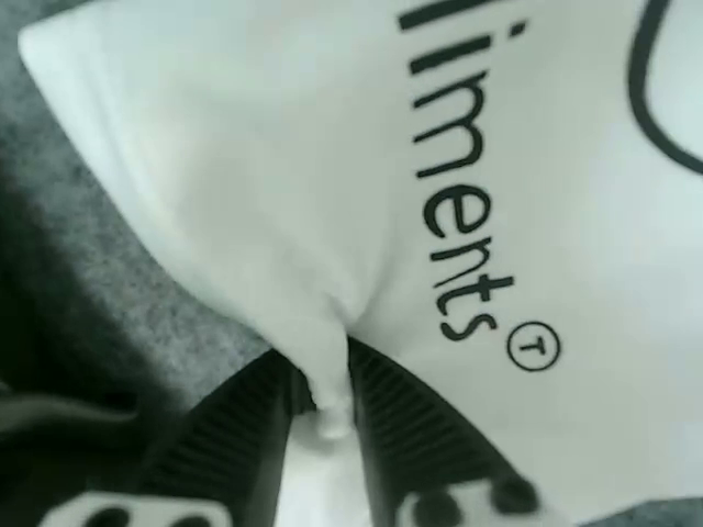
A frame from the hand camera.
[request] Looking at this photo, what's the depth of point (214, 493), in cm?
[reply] 8.3
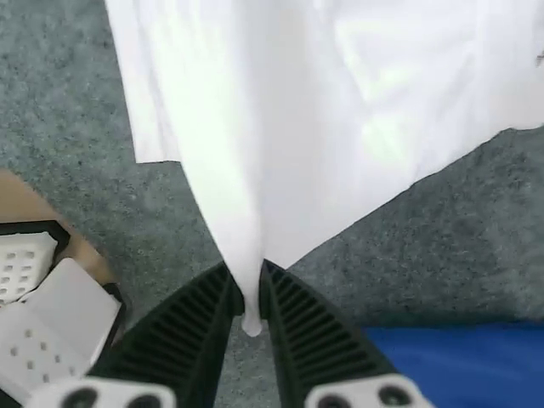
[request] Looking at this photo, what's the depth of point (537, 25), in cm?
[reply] 19.2
